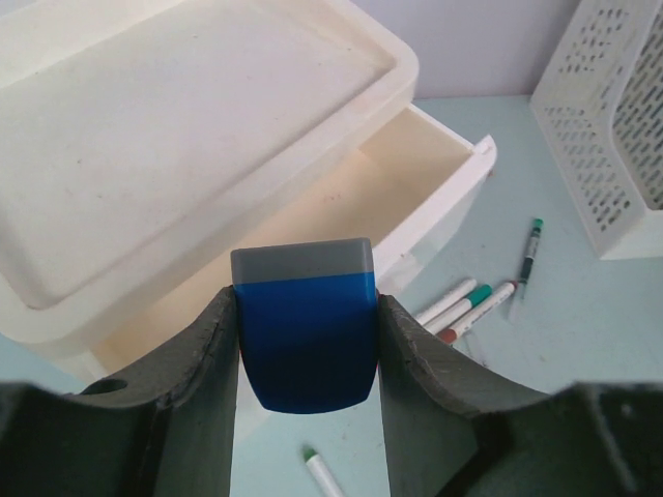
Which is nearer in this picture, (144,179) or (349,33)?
(144,179)

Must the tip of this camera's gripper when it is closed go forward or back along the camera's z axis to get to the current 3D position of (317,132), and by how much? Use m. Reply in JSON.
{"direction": "forward", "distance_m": 0.098}

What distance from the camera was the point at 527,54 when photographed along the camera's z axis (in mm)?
593

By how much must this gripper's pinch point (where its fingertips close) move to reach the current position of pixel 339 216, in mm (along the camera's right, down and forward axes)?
(10, -41, 176)

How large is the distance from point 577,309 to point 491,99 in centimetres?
32.1

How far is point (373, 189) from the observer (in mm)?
338

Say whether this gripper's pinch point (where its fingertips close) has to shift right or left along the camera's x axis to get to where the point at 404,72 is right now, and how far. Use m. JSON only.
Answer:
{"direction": "right", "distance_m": 0.050}

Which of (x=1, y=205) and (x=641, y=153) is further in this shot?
(x=641, y=153)

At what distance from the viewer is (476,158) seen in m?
0.27

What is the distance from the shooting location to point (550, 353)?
0.45 metres

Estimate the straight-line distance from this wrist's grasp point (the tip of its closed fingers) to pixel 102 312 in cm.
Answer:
10.5

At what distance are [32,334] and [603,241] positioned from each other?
1.739 ft

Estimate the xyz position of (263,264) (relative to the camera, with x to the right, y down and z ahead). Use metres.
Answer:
(-0.020, 0.005, 0.131)

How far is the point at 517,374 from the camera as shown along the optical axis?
17.06 inches

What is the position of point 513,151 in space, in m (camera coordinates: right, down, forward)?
(0.237, -0.126, 0.585)

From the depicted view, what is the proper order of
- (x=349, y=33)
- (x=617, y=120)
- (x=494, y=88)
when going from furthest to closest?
(x=494, y=88), (x=617, y=120), (x=349, y=33)

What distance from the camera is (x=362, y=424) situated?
40.4 centimetres

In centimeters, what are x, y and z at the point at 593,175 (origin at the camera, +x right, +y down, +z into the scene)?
(29.7, -8.3, 50.9)

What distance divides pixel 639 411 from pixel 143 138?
26.3cm

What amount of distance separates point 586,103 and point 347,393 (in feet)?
1.71

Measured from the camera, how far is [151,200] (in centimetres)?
22.9

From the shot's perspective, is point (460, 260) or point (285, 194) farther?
point (460, 260)

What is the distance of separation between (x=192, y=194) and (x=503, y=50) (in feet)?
1.69

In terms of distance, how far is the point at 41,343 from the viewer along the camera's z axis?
18.1 cm

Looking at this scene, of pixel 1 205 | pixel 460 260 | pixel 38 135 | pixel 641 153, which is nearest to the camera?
pixel 1 205

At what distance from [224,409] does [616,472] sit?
64 mm

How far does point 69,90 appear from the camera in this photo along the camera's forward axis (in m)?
0.27
